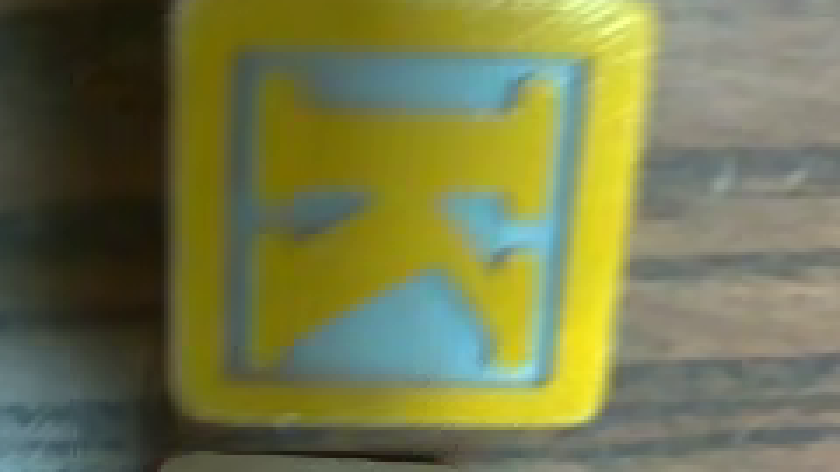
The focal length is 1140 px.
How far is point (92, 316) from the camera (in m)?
0.108
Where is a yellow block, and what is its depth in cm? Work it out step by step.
Location: (407, 117)
Endpoints: (177, 194), (628, 210)
Size in the image = sqrt((628 - 177)^2 + (210 - 194)^2) = 451 px
Actual size: about 3.0 cm
Distance from the camera = focal length * actual size / size in the image = 1140 * 3.0 / 451 = 7.6 cm
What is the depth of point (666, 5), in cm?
10.0
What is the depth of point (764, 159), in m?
0.105
